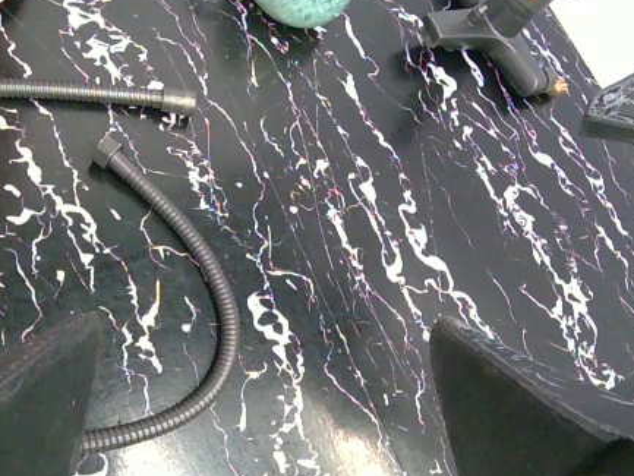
Query: what is distance of the point at (324, 30) to the camera
Give it in mm.
Result: 569
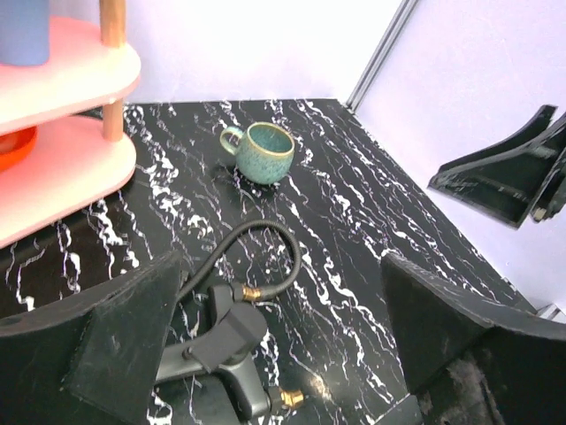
Query: what is distance of the point at (496, 339) to the camera
Give it in mm.
Result: 70
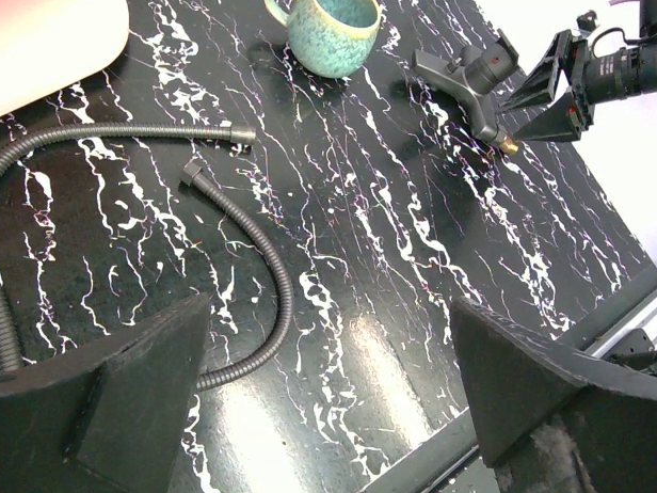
Query: what is distance of the point at (47, 37) to the camera
Give it in mm.
Result: 387
